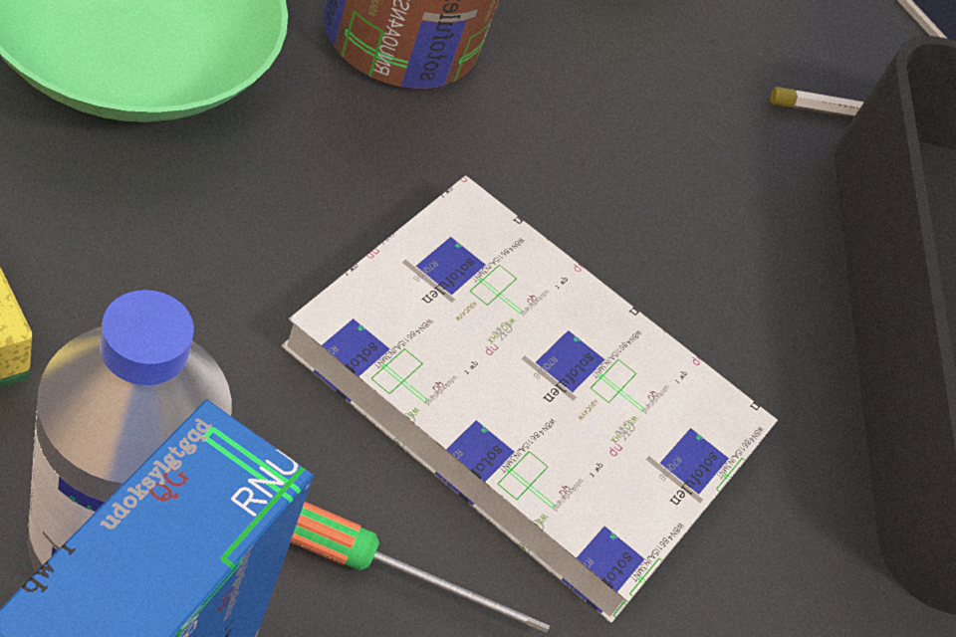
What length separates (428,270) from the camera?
732 mm

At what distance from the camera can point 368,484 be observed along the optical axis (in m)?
0.68

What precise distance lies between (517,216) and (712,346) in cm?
11.9

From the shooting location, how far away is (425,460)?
0.69 metres

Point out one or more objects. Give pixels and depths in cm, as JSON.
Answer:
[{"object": "book", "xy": [531, 391], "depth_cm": 70.6}]

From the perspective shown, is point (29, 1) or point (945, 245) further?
point (945, 245)

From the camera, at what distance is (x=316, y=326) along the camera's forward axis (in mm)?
696

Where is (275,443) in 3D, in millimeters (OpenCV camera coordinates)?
(-89, 55, 681)

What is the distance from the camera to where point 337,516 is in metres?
0.65

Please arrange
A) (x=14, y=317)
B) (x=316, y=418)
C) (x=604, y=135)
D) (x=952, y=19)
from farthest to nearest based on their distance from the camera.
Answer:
(x=952, y=19) → (x=604, y=135) → (x=316, y=418) → (x=14, y=317)

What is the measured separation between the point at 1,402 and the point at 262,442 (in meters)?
0.24

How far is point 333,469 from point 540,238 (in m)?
0.16

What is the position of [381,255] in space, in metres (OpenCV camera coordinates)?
(-0.045, -0.030, 0.730)

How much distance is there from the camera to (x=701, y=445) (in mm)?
714

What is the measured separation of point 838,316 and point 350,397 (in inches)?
10.87

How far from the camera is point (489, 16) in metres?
0.81

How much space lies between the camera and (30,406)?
66.0cm

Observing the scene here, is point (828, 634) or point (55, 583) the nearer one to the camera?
point (55, 583)
